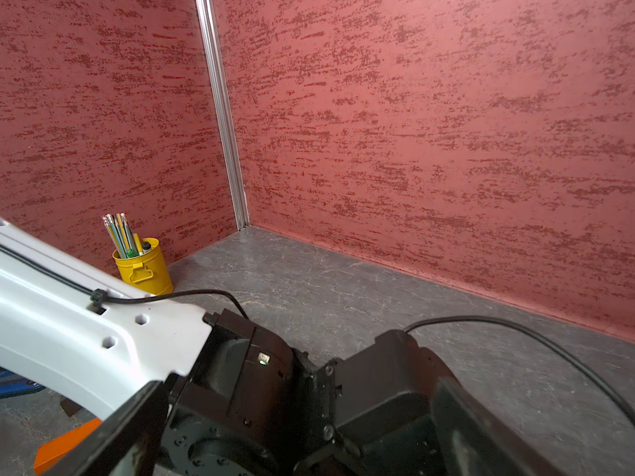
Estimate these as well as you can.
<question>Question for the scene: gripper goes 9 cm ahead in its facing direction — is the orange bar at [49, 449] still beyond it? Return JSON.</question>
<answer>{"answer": true}</answer>
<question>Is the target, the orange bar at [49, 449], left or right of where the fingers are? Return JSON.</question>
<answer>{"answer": "left"}</answer>
